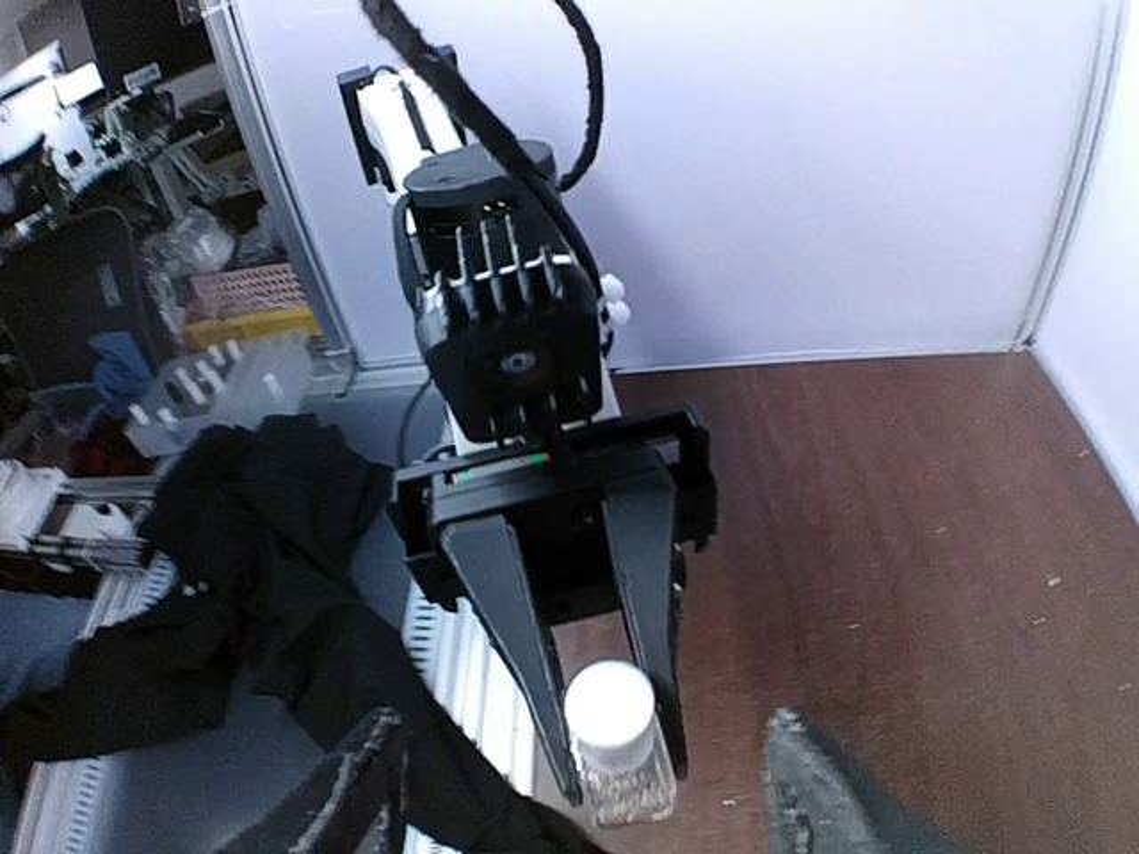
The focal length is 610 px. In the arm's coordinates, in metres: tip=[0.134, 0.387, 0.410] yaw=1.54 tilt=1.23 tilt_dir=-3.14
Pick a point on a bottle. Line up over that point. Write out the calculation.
Bottle: pixel (627, 773)
Where the gripper would land: (588, 748)
Gap right in the picture: about 0.006 m
Gap up in the picture: about 0.000 m
Picture right, in the arm's axes = (cos(yaw), sin(yaw)) = (cos(1.54), sin(1.54)) = (0.031, 1.000)
Picture up, in the arm's axes = (-sin(yaw), cos(yaw)) = (-1.000, 0.031)
Move = gap right * picture right + gap up * picture up = 0.006 * (0.031, 1.000) + 0.000 * (-1.000, 0.031) = (0.000, 0.006) m
Target = tip + move = (0.134, 0.387) + (0.000, 0.006) = (0.134, 0.393) m
Length of the move = sqrt(0.000^2 + 0.006^2) = 0.006 m
Lined up to begin with (within 0.02 m)? 0.006 < 0.02, so yes
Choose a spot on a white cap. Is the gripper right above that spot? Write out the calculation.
White cap: pixel (611, 701)
Where the gripper would land: (588, 748)
Gap right in the picture: about 0.005 m
Gap up in the picture: about 0.007 m
Picture right, in the arm's axes = (cos(yaw), sin(yaw)) = (cos(1.54), sin(1.54)) = (0.031, 1.000)
Picture up, in the arm's axes = (-sin(yaw), cos(yaw)) = (-1.000, 0.031)
Move = gap right * picture right + gap up * picture up = 0.005 * (0.031, 1.000) + 0.007 * (-1.000, 0.031) = (-0.007, 0.005) m
Target = tip + move = (0.134, 0.387) + (-0.007, 0.005) = (0.127, 0.392) m
Length of the move = sqrt((-0.007)^2 + 0.005^2) = 0.009 m
Lined up (within 0.02 m)? 0.009 < 0.02, so yes
